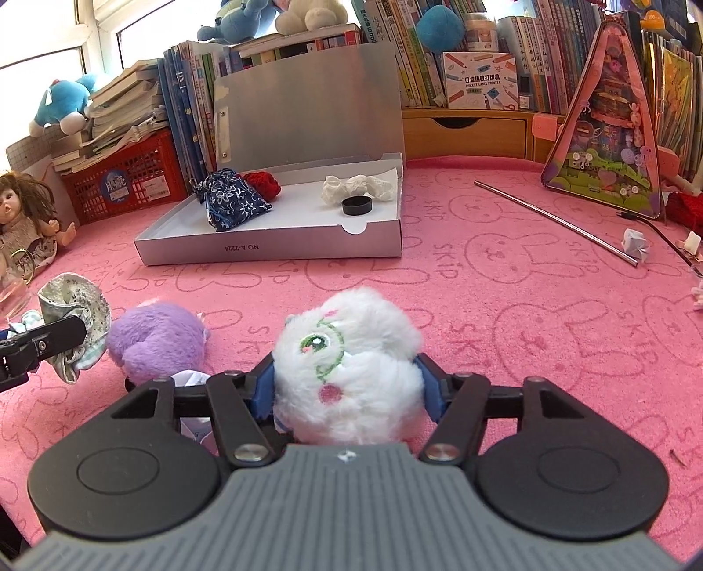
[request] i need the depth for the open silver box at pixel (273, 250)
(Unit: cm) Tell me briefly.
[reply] Depth: 29.4 centimeters.
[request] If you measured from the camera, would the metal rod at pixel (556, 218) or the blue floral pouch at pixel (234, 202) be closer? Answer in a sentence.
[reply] The metal rod is nearer the lens.
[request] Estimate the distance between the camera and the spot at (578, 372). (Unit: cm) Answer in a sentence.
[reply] That's 15.4 centimeters.
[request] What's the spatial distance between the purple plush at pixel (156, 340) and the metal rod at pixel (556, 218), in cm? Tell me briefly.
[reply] roughly 37.8 centimeters
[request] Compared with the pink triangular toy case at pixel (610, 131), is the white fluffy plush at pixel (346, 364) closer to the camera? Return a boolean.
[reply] true
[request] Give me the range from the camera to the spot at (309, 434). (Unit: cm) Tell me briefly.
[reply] Maybe 10.6 centimeters.
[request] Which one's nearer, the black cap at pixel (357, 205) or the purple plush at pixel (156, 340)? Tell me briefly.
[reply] Looks like the purple plush.
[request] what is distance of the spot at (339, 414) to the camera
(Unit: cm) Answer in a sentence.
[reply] I'd estimate 10.5 centimeters.
